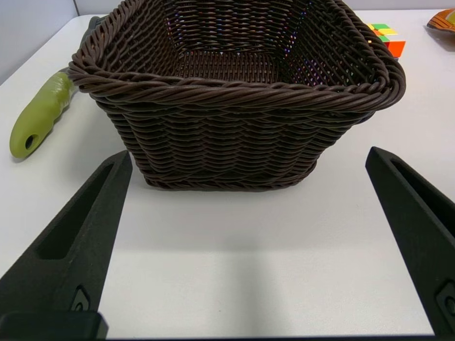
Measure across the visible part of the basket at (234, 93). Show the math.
Physical size ≈ 17.0 cm
Edge pixels: (89, 93), (404, 93)
Size in pixels = 404 - 89 = 315 px
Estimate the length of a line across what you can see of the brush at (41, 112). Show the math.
Physical size ≈ 3.0 cm
Edge pixels: (29, 103), (54, 122)
Size in pixels = sqrt((54 - 29)^2 + (122 - 103)^2) = 31 px
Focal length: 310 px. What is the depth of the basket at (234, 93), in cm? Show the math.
Depth = focal length * physical size / size in pixels = 310 * 17.0 / 315 = 16.7 cm
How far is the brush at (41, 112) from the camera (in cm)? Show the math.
Depth = focal length * physical size / size in pixels = 310 * 3.0 / 31 = 30.0 cm
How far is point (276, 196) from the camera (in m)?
0.246
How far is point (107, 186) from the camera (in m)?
0.094
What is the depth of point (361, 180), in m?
0.258
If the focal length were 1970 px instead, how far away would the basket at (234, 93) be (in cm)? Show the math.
Depth = focal length * physical size / size in pixels = 1970 * 17.0 / 315 = 106.3 cm
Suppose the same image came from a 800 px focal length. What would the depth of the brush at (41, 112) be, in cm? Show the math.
Depth = focal length * physical size / size in pixels = 800 * 3.0 / 31 = 77.4 cm
